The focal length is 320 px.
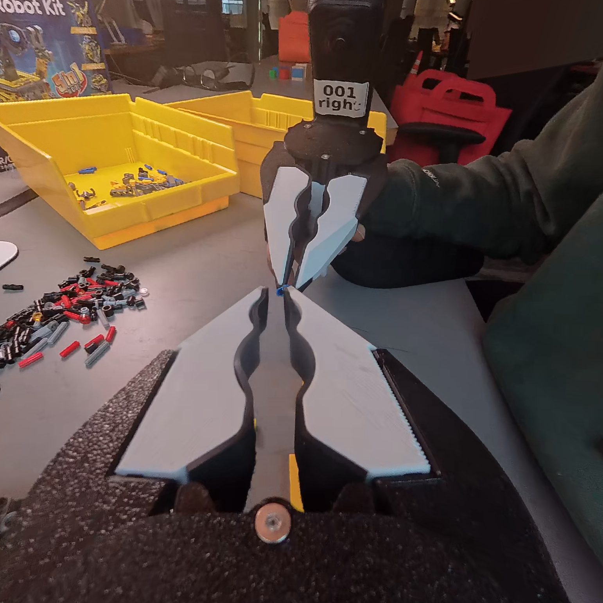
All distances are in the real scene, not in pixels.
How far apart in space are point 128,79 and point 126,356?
0.908 m

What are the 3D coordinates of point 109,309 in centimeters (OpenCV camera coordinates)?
(-17.2, 0.9, 26.9)

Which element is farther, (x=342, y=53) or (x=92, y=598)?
(x=342, y=53)

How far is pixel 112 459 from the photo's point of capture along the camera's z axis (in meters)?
0.061

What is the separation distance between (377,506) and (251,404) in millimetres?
35

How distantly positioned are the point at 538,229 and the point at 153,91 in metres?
0.907

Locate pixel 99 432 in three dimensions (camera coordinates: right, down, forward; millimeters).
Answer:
(-46, 30, 66)

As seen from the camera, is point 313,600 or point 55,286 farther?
point 55,286

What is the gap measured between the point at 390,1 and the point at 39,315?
16.816ft

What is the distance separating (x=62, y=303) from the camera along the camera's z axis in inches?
10.79

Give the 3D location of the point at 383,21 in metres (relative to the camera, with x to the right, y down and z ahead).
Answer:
(0.046, -0.160, 0.198)

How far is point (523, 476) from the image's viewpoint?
0.199 m

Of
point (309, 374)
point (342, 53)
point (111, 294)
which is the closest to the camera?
point (309, 374)

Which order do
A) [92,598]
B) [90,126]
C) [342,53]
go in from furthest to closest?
[90,126] → [342,53] → [92,598]

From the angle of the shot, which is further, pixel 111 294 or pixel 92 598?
pixel 111 294

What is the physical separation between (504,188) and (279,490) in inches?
13.64

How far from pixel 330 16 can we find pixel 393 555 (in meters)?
0.253

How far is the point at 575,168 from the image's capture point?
29.2 cm

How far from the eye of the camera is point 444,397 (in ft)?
0.789

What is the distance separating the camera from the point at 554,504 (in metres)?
0.187

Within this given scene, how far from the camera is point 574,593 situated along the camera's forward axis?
0.508 ft

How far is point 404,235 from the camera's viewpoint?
0.367 meters

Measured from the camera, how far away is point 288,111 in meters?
0.607
